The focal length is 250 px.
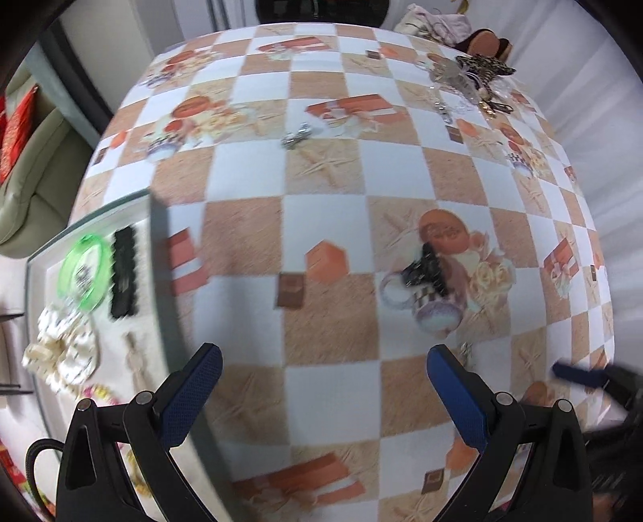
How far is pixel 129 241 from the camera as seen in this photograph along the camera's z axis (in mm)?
162

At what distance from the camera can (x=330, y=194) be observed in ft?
0.627

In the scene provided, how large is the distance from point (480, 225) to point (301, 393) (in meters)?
0.211

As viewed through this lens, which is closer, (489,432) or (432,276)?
(489,432)

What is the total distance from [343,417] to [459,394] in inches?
4.16

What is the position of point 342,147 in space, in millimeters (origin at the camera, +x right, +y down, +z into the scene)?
(16, -115, 203)

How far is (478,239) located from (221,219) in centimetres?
22.3

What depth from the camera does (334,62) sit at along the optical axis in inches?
9.36

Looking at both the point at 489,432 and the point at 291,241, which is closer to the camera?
the point at 489,432

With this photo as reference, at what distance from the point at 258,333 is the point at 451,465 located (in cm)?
20.2

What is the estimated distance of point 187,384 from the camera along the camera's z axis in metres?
0.075

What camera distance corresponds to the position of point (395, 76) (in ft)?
0.789

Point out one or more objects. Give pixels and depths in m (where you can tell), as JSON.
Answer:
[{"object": "green bangle", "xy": [87, 267]}, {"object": "white scrunchie", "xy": [62, 353]}, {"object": "black comb clip", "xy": [123, 277], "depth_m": 0.154}, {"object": "grey tray", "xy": [159, 289], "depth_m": 0.140}]

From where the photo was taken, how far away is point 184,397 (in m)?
0.071

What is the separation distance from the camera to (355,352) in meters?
0.166

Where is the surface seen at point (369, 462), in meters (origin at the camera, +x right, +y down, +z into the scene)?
(0.035, 0.143, 0.147)

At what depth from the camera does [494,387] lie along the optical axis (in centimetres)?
16.5
